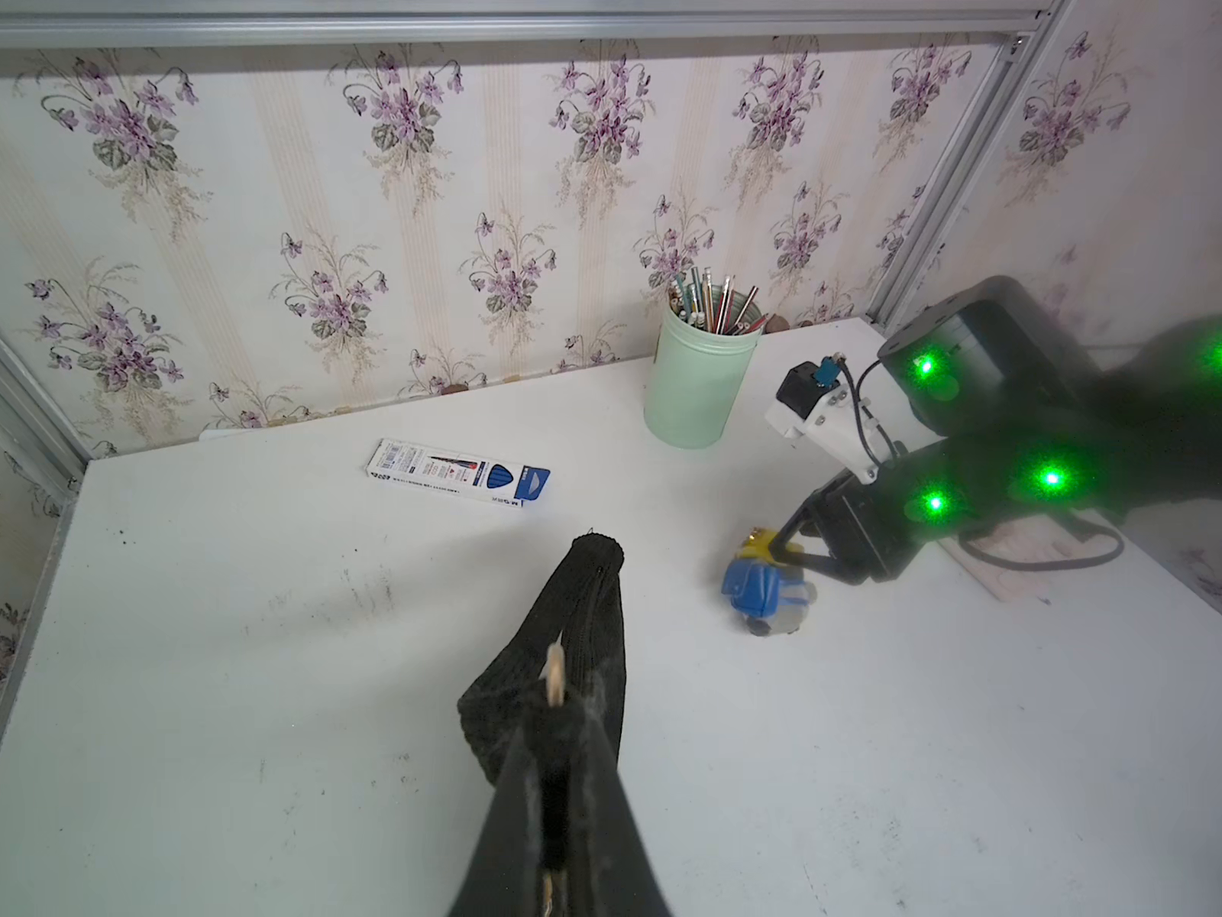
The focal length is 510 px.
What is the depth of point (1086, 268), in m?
0.649
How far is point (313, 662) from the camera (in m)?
0.446
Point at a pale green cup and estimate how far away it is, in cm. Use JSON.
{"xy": [702, 361], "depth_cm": 55.5}
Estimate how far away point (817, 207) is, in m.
0.739
